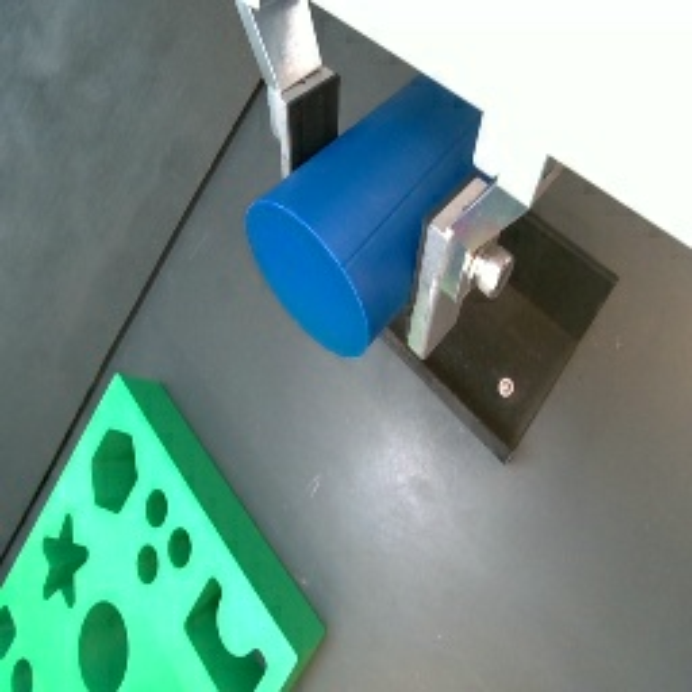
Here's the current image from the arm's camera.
Determine whether the point at (601,158) or the point at (655,636) is closer to the camera.
Answer: The point at (601,158).
For this photo, is the point at (520,536) or the point at (87,141) closer to the camera?
Answer: The point at (520,536).
If I drew a straight line from the point at (312,236) to the point at (520,536), how long would it be? Don't use digits.
Answer: Twenty-four centimetres.
